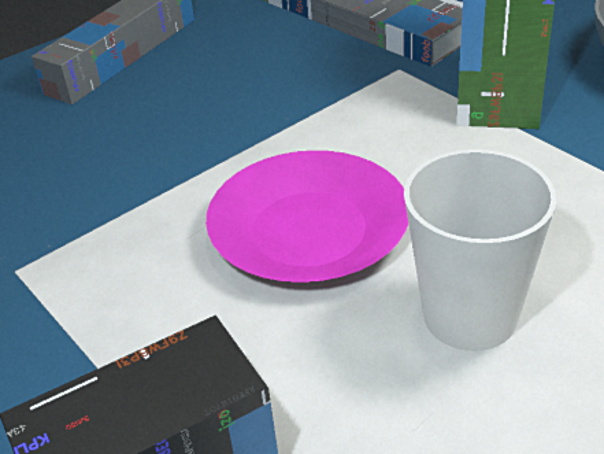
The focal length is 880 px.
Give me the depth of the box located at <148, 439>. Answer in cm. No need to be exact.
~43 cm
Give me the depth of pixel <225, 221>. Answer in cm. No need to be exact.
~66 cm
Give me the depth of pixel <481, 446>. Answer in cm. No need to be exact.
~51 cm
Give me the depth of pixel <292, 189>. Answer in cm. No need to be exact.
~69 cm
